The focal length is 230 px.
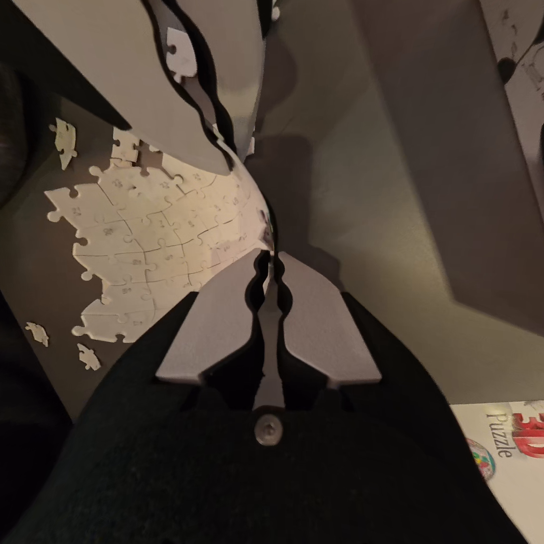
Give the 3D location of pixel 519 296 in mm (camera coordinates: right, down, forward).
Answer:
(140, 14, 129)

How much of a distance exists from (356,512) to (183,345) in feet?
0.185

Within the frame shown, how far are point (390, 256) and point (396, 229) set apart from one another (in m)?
0.017

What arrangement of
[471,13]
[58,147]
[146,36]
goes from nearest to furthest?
1. [146,36]
2. [471,13]
3. [58,147]

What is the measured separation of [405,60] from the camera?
0.396 ft

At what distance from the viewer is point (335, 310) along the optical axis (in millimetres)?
86

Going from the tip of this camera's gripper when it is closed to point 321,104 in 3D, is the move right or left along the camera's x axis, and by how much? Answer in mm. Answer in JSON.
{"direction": "right", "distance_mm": 31}

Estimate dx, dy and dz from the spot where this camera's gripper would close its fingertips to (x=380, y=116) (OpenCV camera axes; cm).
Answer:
(6.3, -7.8, -1.3)

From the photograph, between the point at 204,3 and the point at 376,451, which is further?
the point at 204,3

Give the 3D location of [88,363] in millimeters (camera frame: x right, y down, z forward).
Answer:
(-232, 116, 289)

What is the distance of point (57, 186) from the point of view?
0.759 ft

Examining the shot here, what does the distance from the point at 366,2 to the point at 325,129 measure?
0.060 m

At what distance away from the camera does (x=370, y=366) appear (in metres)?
0.067

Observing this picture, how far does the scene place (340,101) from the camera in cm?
13.5

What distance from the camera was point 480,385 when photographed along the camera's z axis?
5.78 inches

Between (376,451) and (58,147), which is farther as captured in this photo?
(58,147)

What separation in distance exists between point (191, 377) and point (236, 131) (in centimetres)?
10.4

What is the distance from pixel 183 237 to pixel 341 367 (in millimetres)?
149

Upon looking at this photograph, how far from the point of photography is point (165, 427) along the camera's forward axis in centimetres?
4.9

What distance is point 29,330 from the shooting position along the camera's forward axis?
31.7cm

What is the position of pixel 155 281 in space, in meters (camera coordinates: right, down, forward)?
(-0.083, 0.007, 0.164)

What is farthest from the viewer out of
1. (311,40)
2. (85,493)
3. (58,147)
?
(58,147)

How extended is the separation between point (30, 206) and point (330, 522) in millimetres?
370

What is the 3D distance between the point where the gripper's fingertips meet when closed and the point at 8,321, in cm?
42.4

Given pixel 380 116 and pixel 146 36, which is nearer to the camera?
pixel 146 36

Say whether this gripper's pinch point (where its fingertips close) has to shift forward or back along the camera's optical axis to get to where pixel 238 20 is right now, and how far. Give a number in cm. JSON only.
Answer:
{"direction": "back", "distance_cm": 6.7}

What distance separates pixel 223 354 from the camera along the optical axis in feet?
0.225
